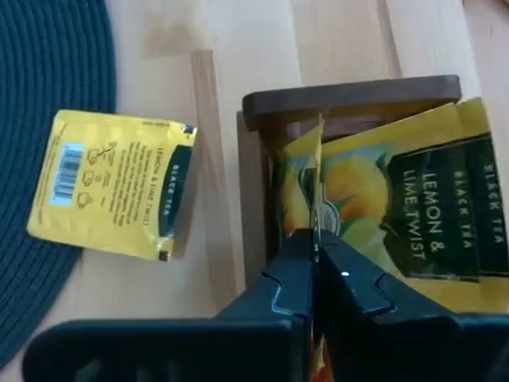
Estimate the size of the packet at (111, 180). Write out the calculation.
Real size ≈ 6.4 cm
Endpoints: (98, 249), (124, 116)
Apparent size = sqrt((124 - 98)^2 + (249 - 116)^2) = 136 px
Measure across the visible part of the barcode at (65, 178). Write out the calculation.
Real size ≈ 3.1 cm
Endpoints: (60, 205), (74, 143)
Apparent size = sqrt((74 - 60)^2 + (205 - 143)^2) = 64 px
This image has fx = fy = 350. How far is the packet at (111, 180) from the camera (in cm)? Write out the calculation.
Depth = focal length * real size / apparent size = 350 * 6.4 / 136 = 16.5 cm
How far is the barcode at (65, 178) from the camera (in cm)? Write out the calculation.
Depth = focal length * real size / apparent size = 350 * 3.1 / 64 = 17.0 cm
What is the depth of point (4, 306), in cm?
16.5
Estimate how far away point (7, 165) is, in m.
0.174
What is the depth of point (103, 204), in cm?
15.9
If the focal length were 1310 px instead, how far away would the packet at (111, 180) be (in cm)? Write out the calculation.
Depth = focal length * real size / apparent size = 1310 * 6.4 / 136 = 61.6 cm
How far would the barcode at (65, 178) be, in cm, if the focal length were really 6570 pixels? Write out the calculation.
Depth = focal length * real size / apparent size = 6570 * 3.1 / 64 = 318.2 cm
